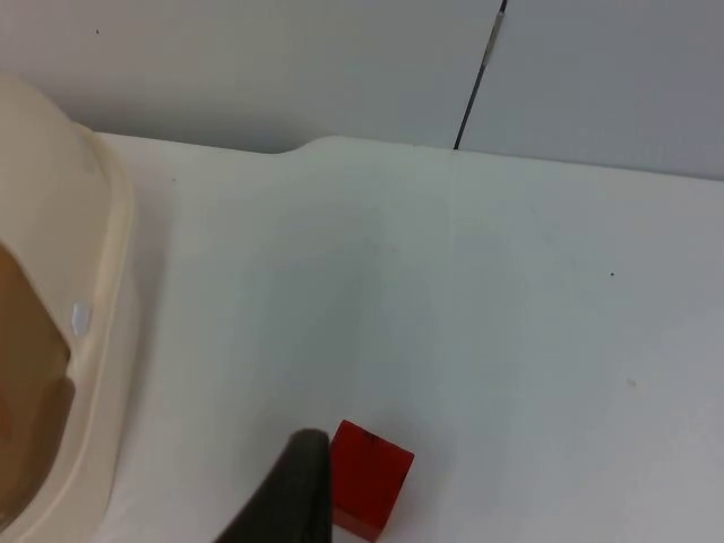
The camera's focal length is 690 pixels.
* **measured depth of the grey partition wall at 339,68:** 521 millimeters
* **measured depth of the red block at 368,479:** 405 millimeters
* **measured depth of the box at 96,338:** 344 millimeters
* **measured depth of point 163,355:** 483 millimeters
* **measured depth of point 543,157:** 600 millimeters
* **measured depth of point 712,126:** 549 millimeters
